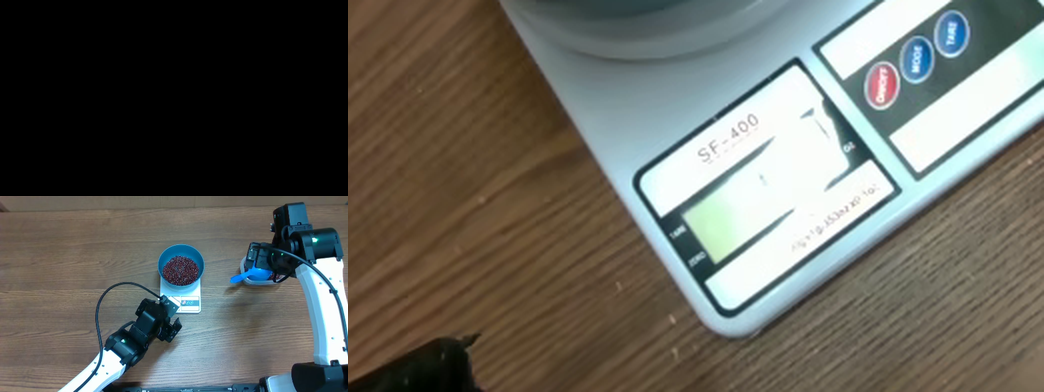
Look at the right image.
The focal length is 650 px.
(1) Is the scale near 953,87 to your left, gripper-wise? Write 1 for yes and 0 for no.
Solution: 0
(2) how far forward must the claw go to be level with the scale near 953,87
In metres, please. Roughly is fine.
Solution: It's 0.12m.
